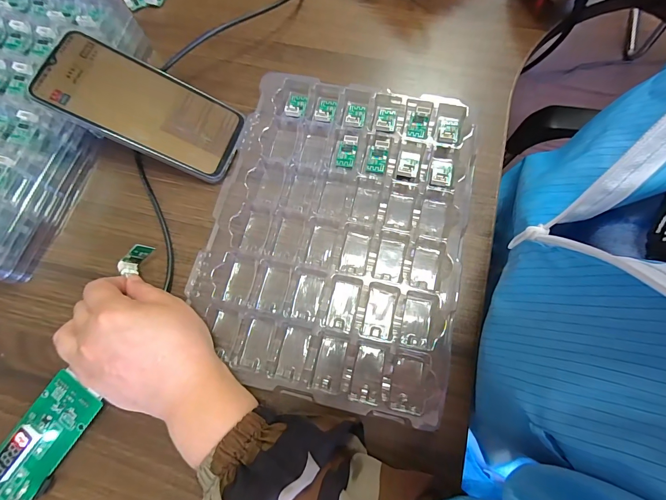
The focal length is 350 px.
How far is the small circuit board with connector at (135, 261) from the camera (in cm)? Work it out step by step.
Edges: (143, 244), (124, 275)
Actual size across the view ~ 3.0 cm
Apparent size = sqrt((143 - 124)**2 + (275 - 244)**2) = 36 px
Depth = focal length * actual size / apparent size = 350 * 3.0 / 36 = 29.2 cm
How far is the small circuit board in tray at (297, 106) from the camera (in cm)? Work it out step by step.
Edges: (299, 93), (292, 117)
Actual size across the view ~ 2.4 cm
Apparent size = sqrt((299 - 292)**2 + (117 - 93)**2) = 25 px
Depth = focal length * actual size / apparent size = 350 * 2.4 / 25 = 33.6 cm
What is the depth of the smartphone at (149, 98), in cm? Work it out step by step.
Edges: (42, 63), (234, 154)
Actual size across the view ~ 18.7 cm
Apparent size = sqrt((234 - 42)**2 + (154 - 63)**2) = 212 px
Depth = focal length * actual size / apparent size = 350 * 18.7 / 212 = 30.9 cm
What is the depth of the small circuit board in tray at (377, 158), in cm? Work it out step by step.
Edges: (380, 139), (375, 173)
Actual size across the view ~ 3.1 cm
Apparent size = sqrt((380 - 375)**2 + (173 - 139)**2) = 34 px
Depth = focal length * actual size / apparent size = 350 * 3.1 / 34 = 31.9 cm
